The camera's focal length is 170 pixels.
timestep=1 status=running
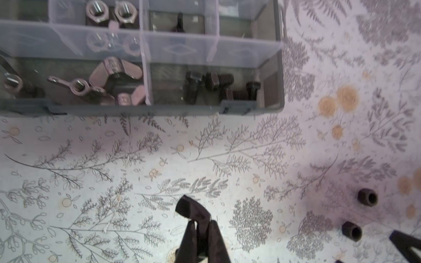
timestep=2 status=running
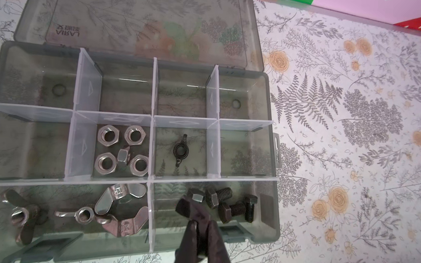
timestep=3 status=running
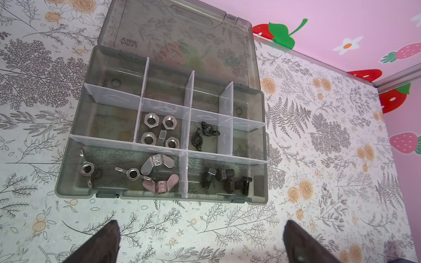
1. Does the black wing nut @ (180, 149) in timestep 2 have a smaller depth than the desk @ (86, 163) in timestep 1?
no
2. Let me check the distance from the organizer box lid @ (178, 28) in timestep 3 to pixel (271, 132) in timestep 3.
29.5 centimeters
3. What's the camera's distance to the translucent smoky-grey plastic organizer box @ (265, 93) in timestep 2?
23.1 centimeters
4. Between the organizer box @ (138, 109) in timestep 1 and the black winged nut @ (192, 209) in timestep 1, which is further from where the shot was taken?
the organizer box
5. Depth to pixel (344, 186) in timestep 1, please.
25.5 centimeters
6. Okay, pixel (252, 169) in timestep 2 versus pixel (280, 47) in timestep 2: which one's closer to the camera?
pixel (252, 169) in timestep 2
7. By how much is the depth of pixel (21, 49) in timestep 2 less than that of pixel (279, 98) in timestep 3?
25.5 centimeters
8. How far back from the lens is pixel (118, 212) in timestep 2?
19.6 centimeters
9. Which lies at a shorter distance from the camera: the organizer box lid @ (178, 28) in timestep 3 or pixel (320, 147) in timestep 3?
the organizer box lid @ (178, 28) in timestep 3
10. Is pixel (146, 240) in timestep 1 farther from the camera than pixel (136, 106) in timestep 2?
no
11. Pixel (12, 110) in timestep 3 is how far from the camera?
22.1 centimeters
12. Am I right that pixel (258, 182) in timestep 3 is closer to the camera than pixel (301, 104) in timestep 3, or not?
yes
